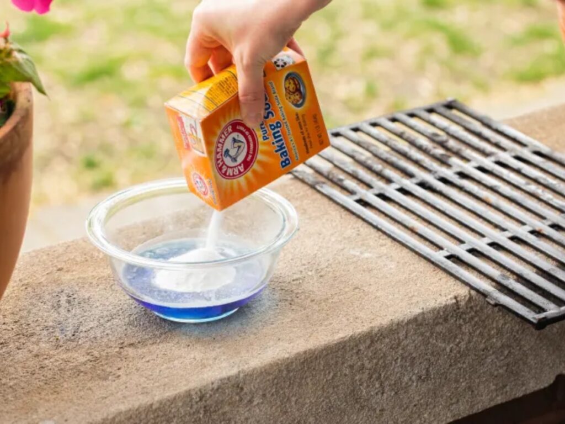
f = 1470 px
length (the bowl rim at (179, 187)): 0.17 metres
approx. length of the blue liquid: 0.11 metres
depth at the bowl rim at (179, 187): 1.27 metres
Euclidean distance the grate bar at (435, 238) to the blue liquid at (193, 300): 0.24 metres
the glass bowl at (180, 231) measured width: 0.15 metres
